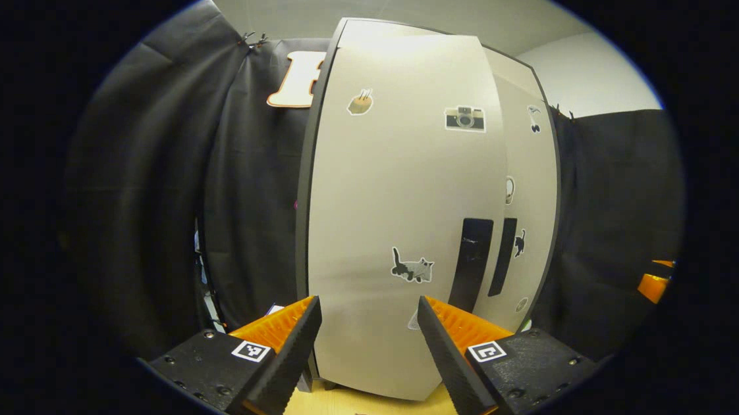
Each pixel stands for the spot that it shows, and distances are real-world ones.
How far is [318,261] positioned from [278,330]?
18.6 cm

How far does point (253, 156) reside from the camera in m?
0.58

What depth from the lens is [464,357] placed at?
0.199 ft

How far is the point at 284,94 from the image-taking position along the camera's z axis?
1.839ft

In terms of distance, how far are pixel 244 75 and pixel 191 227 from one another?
638mm

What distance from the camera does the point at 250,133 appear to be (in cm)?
57.2

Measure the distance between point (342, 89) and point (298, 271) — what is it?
0.31 meters

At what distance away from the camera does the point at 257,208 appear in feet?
1.98

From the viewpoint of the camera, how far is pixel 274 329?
3.47 inches

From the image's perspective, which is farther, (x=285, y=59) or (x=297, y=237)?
(x=285, y=59)

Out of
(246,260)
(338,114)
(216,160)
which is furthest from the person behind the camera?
(246,260)

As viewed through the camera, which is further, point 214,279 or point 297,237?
point 214,279

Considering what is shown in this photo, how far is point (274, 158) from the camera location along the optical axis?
59.8cm

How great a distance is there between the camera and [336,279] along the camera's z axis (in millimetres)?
264

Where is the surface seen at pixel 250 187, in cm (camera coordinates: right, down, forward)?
(-37.8, -7.1, 59.1)

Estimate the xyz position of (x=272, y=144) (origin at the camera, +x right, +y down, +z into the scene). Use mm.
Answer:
(-308, -228, 591)

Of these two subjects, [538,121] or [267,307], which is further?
[267,307]

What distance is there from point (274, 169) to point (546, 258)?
29.99 inches

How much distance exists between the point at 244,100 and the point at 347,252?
0.70 metres

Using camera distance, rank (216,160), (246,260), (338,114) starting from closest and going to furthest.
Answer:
1. (338,114)
2. (216,160)
3. (246,260)

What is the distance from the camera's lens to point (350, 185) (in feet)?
0.85

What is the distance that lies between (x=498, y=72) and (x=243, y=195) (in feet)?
2.56

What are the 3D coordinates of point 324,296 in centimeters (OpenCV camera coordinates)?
(-6.5, 14.5, 27.1)
